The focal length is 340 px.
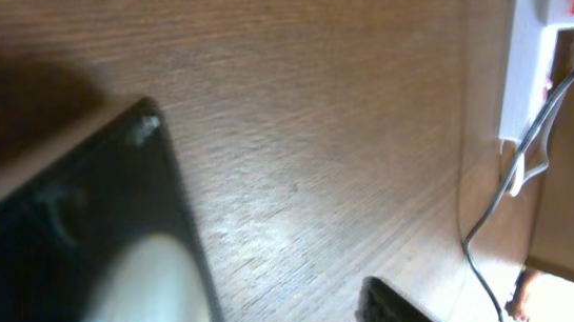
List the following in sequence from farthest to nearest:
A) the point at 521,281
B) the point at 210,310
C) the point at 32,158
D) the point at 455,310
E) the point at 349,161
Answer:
the point at 521,281, the point at 455,310, the point at 349,161, the point at 210,310, the point at 32,158

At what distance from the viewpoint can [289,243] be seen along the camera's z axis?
13.2 cm

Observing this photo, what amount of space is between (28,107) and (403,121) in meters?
0.17

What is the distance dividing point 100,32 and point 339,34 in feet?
0.29

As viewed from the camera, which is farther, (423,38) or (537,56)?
(537,56)

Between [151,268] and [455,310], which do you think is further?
[455,310]

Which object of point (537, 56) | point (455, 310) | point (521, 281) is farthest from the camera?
point (521, 281)

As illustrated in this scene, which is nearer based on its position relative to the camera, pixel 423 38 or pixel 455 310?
pixel 423 38

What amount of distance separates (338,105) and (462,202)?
0.21 m

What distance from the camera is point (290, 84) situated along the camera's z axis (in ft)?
0.39

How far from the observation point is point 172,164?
0.09 meters

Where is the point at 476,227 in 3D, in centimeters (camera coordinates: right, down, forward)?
(18.9, 6.7, 34.3)

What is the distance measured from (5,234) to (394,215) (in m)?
0.18

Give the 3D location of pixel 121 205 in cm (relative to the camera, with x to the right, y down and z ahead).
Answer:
(-3.6, 1.0, 7.3)

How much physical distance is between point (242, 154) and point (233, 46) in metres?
0.03

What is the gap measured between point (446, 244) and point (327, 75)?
21.3cm

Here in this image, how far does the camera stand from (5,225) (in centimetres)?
5.6

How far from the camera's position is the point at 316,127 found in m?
0.13

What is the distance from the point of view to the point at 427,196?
0.23m

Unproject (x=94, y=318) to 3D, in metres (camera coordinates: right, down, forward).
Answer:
(-0.039, 0.032, 0.067)

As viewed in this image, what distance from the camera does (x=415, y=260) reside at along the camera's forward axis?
236 mm

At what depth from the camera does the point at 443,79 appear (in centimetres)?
21.7

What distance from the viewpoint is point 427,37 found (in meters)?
0.19
